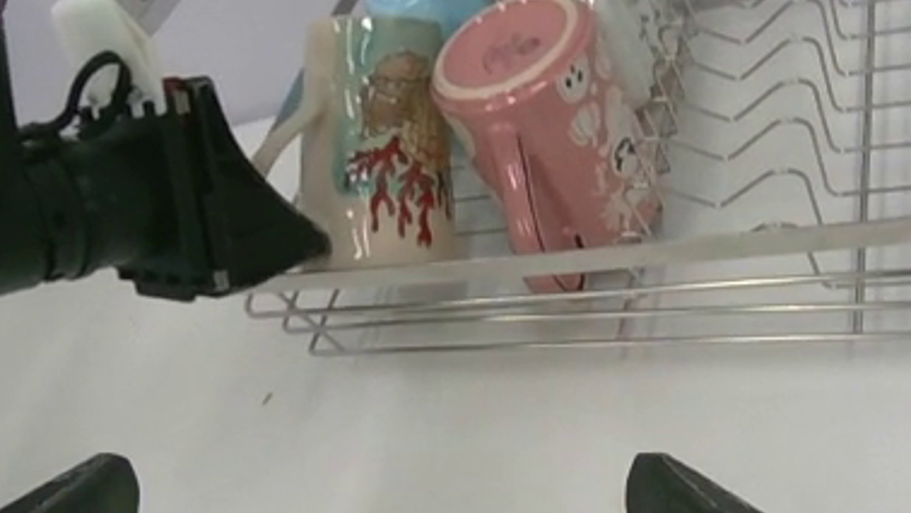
- In this image, is the mug at (529, 90) less than 0.1 m from the tips of the fingers? Yes or no?
- no
